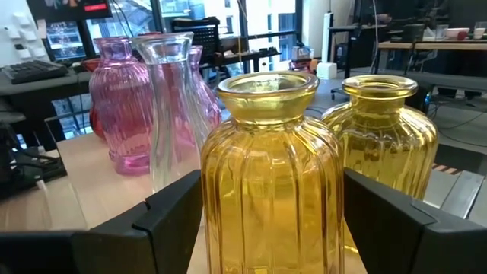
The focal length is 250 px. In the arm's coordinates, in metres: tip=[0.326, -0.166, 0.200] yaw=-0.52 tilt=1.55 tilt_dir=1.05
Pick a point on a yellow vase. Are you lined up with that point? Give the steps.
Yellow vase: at (271, 183)
Going straight down, the gripper lands at: (272, 179)
Offset right in the picture ≈ -0.002 m
Offset up in the picture ≈ -0.027 m
Picture right, in the arm's axes = (cos(yaw), sin(yaw)) = (cos(-0.52), sin(-0.52)) = (0.868, -0.497)
Picture up, in the arm's axes = (-sin(yaw), cos(yaw)) = (0.497, 0.868)
Move = offset right * picture right + offset up * picture up = -0.002 * (0.868, -0.497) + (-0.027) * (0.497, 0.868) = (-0.015, -0.022) m
Goal = tip + move = (0.326, -0.166) + (-0.015, -0.022) = (0.311, -0.188) m
Length of the move = sqrt((-0.015)^2 + (-0.022)^2) = 0.027 m
Lined up (within 0.02 m)? 0.027 >= 0.02, so no
